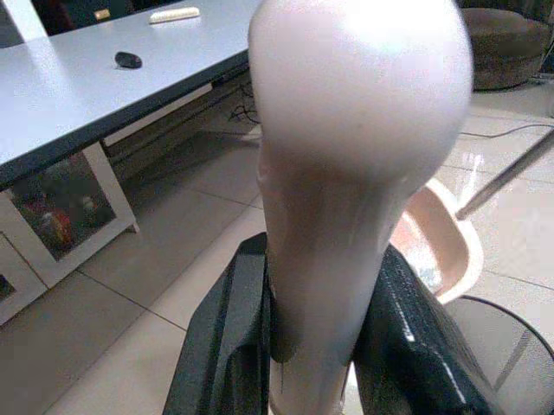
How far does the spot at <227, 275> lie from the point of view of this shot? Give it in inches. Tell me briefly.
The spot at <227, 275> sits about 2.9 in away.
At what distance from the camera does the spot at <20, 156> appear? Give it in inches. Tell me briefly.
The camera is 13.0 in from the spot at <20, 156>.
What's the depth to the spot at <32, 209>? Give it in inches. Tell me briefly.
Looks like 38.0 in.
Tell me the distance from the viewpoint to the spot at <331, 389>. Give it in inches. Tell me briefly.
3.2 in, roughly.
